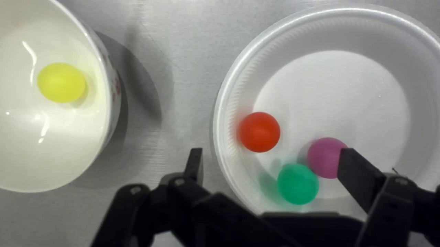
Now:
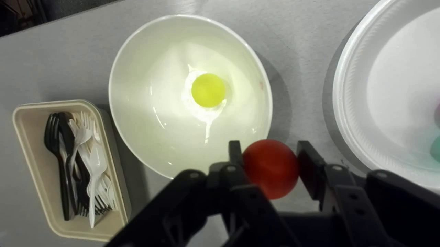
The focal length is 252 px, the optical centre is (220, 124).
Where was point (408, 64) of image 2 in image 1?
[273, 91]
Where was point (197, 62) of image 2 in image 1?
[58, 48]
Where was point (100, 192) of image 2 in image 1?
out of view
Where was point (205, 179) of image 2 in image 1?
on the gripper
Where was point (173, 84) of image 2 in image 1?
[26, 69]
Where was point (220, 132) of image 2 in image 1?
[77, 135]
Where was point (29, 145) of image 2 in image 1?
out of view
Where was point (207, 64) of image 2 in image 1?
[69, 53]
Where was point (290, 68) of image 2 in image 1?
[163, 74]
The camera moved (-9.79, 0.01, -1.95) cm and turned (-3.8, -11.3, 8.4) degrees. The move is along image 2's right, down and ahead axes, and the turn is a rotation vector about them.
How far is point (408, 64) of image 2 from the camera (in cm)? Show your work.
Match in image 1: (273, 91)
Lens distortion: small
Without the rotation = (273, 91) rotated by (3.8, 11.3, -8.4) degrees = (321, 59)
Parallax in x = 321 - 408 = -87 px
Pixels from centre = 321 - 220 = 101 px
Depth = (focal length × move right - pixels from centre × move ahead) / parallax = (252 × (-9.79) - 101 × (-1.95)) / (-87) = (-2467.08 - (-196.95)) / (-87) = -2270.13 / (-87) = 26.1 cm
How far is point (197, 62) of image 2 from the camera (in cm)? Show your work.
Match in image 1: (58, 48)
Lens distortion: small
Without the rotation = (58, 48) rotated by (3.8, 11.3, -8.4) degrees = (109, 57)
Parallax in x = 109 - 197 = -88 px
Pixels from centre = 109 - 220 = -111 px
Depth = (focal length × move right - pixels from centre × move ahead) / parallax = (252 × (-9.79) - (-111) × (-1.95)) / (-88) = (-2467.08 - 216.45) / (-88) = -2683.53 / (-88) = 30.5 cm
